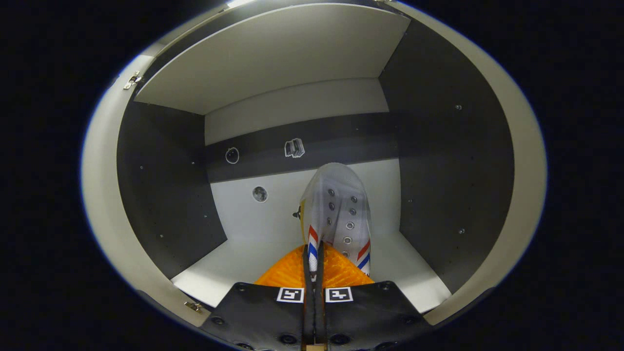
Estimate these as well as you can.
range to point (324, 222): 6 in
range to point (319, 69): 10 in
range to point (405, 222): 11 in
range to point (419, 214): 9 in
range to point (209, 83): 8 in
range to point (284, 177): 14 in
